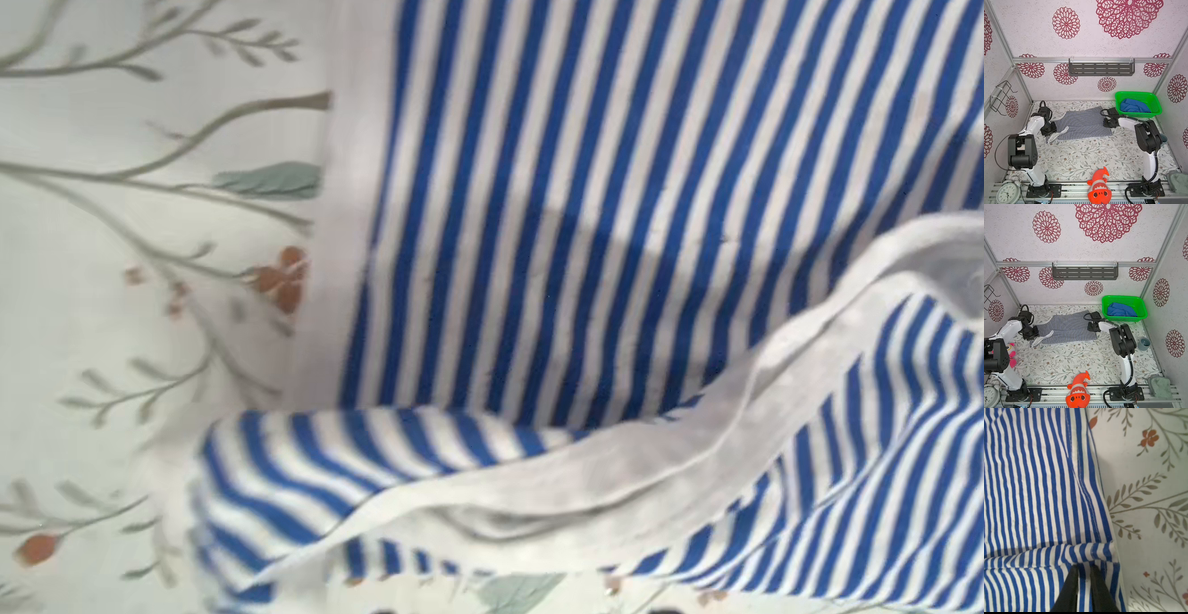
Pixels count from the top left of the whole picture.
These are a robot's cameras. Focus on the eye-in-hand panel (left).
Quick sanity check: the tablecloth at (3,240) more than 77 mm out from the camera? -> yes
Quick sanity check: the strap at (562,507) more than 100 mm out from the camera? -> yes
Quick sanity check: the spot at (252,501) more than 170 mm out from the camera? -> no
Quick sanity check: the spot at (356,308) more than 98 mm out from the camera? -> yes
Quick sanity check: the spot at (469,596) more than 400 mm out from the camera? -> no
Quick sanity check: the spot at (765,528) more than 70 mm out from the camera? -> yes
